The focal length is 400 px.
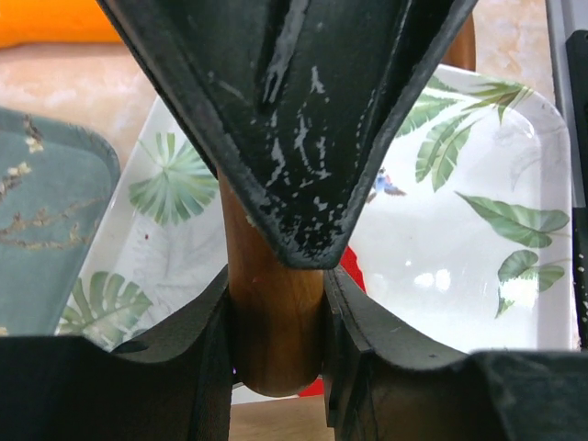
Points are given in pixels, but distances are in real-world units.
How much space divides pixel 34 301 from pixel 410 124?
303mm

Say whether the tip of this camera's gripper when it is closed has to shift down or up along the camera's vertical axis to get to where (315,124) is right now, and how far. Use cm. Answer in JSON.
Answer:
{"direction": "up", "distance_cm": 3.5}

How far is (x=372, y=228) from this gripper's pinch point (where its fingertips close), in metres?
0.154

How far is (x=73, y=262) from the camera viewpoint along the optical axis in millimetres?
268

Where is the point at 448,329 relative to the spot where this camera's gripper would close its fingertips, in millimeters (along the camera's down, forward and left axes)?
(54, 119, -107)

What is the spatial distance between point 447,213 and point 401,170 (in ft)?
0.154

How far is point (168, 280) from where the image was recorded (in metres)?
0.267

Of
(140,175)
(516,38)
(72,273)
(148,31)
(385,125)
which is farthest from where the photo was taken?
(516,38)

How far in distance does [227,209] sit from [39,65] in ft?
1.069

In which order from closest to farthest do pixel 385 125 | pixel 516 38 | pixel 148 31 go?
1. pixel 148 31
2. pixel 385 125
3. pixel 516 38

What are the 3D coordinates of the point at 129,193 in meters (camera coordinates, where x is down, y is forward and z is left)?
(-0.020, 0.290, 0.122)

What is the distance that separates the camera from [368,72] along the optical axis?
0.207 ft

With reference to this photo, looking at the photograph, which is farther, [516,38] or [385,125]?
[516,38]

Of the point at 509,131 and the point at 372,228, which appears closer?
the point at 372,228

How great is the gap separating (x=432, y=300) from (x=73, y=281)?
245 millimetres

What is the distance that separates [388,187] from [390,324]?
0.223 m

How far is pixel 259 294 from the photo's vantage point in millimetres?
102

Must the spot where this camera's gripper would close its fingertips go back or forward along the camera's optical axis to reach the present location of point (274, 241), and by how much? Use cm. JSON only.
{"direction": "back", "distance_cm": 7.6}

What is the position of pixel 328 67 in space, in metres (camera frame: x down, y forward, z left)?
(-0.023, 0.060, -0.005)

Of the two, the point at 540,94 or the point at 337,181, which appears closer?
the point at 337,181

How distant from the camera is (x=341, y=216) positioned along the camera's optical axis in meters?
0.075

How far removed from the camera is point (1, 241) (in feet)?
0.882

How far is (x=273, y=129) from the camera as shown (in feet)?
0.202

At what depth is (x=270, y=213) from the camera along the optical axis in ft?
0.225

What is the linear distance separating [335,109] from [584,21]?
44.7 cm

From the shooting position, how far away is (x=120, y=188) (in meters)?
0.290

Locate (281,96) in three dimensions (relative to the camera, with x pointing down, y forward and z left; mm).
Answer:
(-19, 60, 2)
